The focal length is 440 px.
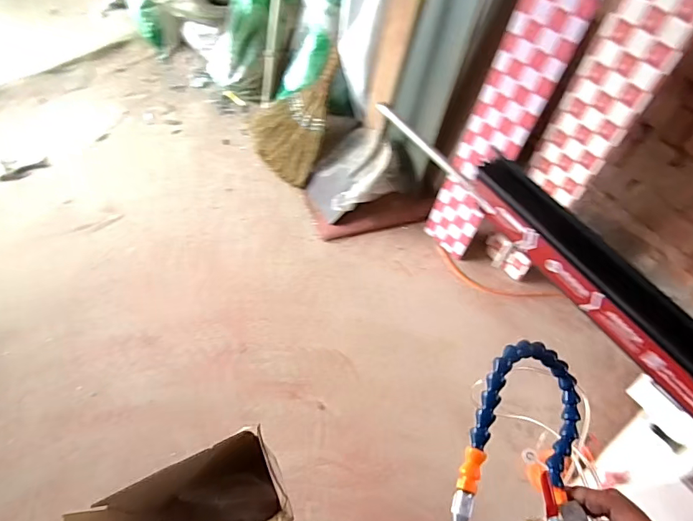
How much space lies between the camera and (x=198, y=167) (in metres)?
2.12

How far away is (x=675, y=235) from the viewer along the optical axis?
4.685ft

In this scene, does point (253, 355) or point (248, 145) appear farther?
point (248, 145)

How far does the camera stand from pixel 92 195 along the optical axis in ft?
6.80

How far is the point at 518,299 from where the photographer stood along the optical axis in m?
1.67

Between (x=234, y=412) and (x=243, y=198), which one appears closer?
(x=234, y=412)

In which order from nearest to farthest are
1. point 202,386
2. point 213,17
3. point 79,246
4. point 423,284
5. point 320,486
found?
point 320,486 → point 202,386 → point 423,284 → point 79,246 → point 213,17

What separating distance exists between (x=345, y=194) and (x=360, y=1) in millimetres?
832

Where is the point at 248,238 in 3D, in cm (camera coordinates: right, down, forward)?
(-39.5, -8.8, 188.1)

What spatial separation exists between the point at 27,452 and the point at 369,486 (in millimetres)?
1094

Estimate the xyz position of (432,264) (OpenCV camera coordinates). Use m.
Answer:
(0.353, 0.019, 1.772)

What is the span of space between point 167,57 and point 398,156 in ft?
4.80

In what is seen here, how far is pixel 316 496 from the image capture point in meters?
1.38

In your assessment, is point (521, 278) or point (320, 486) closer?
point (320, 486)

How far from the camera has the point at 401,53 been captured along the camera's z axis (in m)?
1.60

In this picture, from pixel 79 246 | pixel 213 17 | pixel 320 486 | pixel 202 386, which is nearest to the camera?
pixel 320 486

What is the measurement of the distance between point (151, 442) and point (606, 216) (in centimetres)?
177.9

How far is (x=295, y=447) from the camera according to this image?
56.93 inches

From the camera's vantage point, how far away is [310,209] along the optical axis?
77.01 inches

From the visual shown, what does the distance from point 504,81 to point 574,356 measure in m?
0.99

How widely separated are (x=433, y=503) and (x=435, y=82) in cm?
141.6

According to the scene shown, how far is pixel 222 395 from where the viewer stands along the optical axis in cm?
154.5

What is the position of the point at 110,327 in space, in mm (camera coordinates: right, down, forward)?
(-846, 248, 1695)
